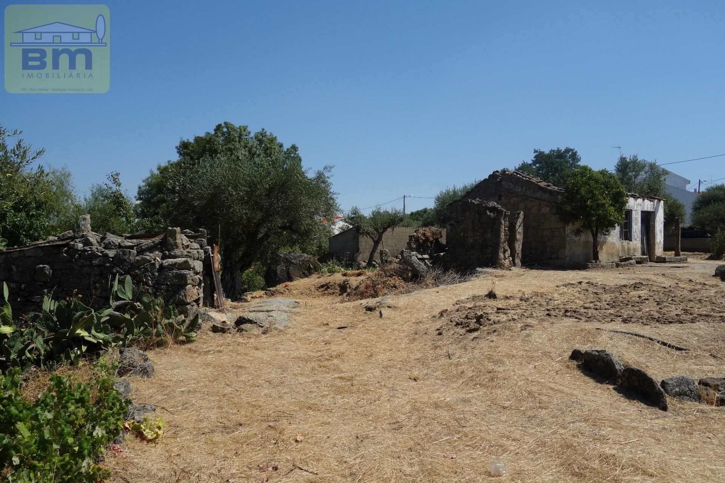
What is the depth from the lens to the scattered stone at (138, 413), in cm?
397.7
